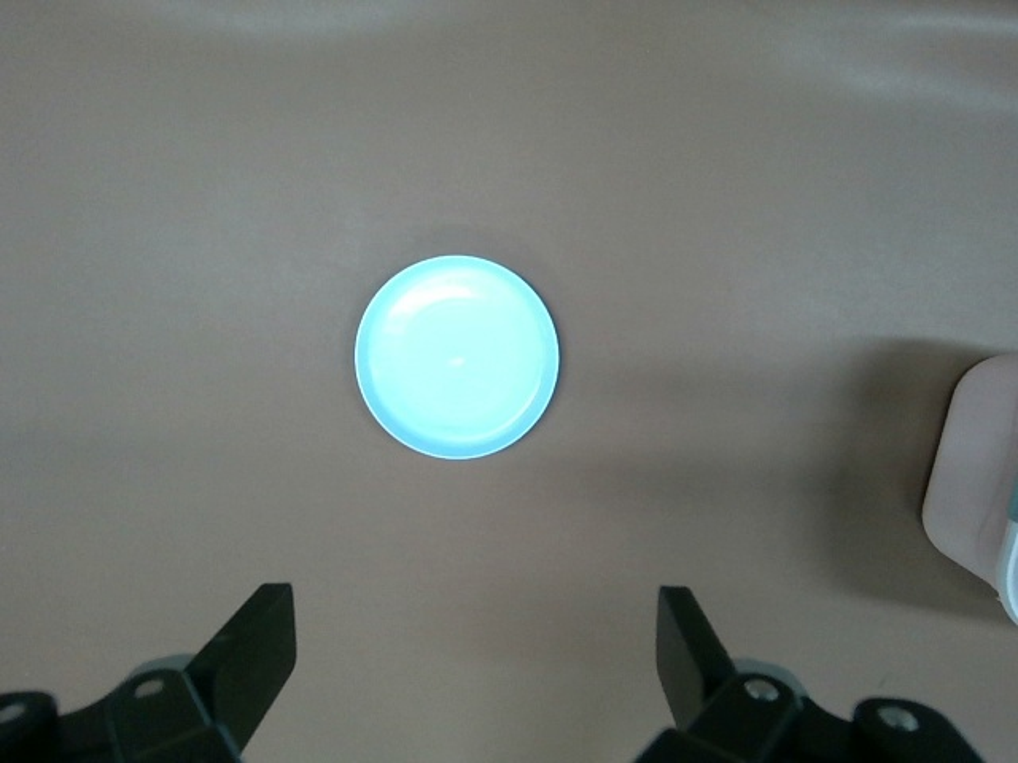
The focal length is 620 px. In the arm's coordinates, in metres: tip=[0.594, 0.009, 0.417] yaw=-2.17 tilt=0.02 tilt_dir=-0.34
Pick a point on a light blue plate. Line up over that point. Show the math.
Light blue plate: at (457, 342)
Where the gripper would land: (505, 423)
Error right in the picture: about -0.044 m
Error up in the picture: about 0.077 m
Picture right, in the arm's axes = (cos(yaw), sin(yaw)) = (cos(-2.17), sin(-2.17)) = (-0.564, -0.826)
Picture up, in the arm's axes = (-sin(yaw), cos(yaw)) = (0.826, -0.564)
Move = error right * picture right + error up * picture up = -0.044 * (-0.564, -0.826) + 0.077 * (0.826, -0.564) = (0.088, -0.007) m
Goal = tip + move = (0.594, 0.009) + (0.088, -0.007) = (0.682, 0.002) m
Length of the move = sqrt(0.088^2 + (-0.007)^2) = 0.088 m
Lined up to begin with (within 0.02 m)? 0.088 >= 0.02, so no
